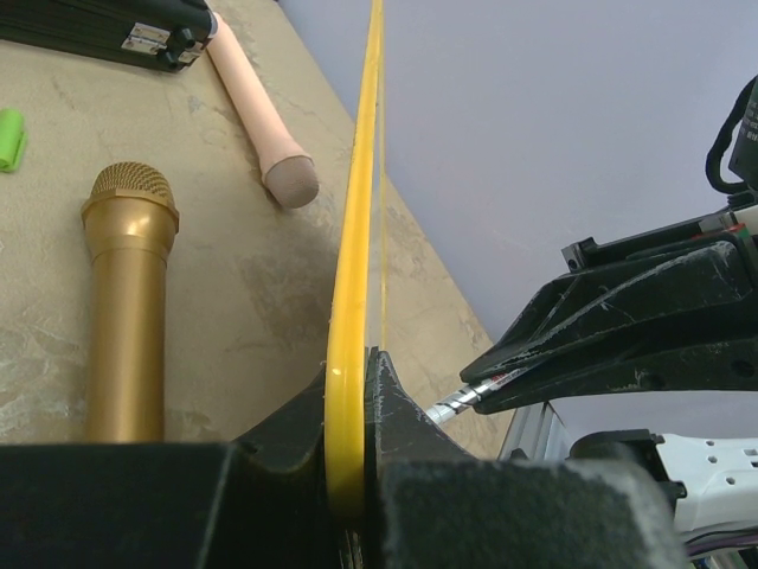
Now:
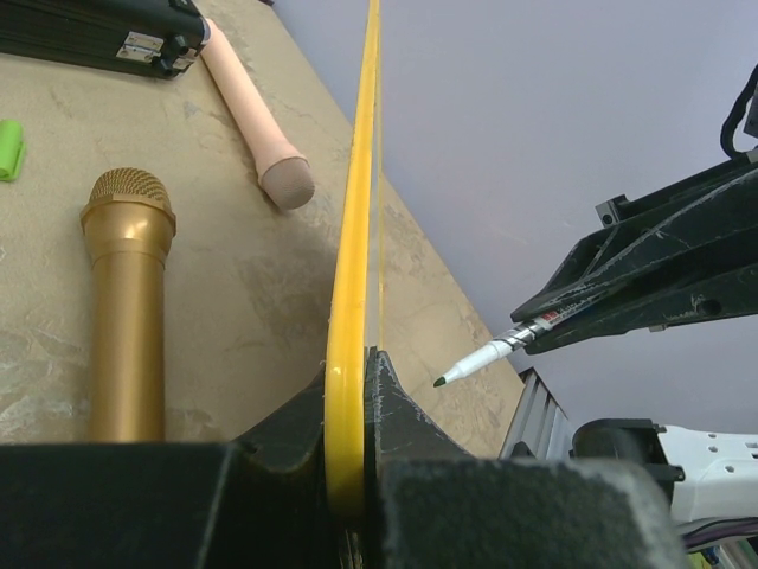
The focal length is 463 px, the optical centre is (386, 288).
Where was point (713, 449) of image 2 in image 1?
[713, 460]
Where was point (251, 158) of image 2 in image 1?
[255, 155]
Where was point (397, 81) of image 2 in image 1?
[402, 81]
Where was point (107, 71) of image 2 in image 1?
[111, 62]
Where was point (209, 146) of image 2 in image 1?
[212, 142]
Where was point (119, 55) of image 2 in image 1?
[124, 46]
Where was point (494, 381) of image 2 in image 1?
hidden
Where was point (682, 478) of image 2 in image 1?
[684, 494]
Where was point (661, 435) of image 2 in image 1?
[659, 446]
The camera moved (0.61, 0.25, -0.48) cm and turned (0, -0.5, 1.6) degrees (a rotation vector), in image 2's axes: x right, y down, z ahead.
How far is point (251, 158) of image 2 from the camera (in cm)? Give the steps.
In image 1: (255, 155)
Lens distortion: small
Corrected for the turn = (255, 155) rotated by (0, 0.5, -1.6) degrees = (256, 159)
Parallax in x = 256 − 251 = 5 px, too small to triangulate
Depth ≈ 44.6 cm
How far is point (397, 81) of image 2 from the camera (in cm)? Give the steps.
In image 1: (402, 81)
Lens distortion: small
Corrected for the turn = (402, 81) rotated by (0, 0.5, -1.6) degrees = (400, 81)
Parallax in x = 400 − 397 = 3 px, too small to triangulate
Depth ≈ 70.0 cm
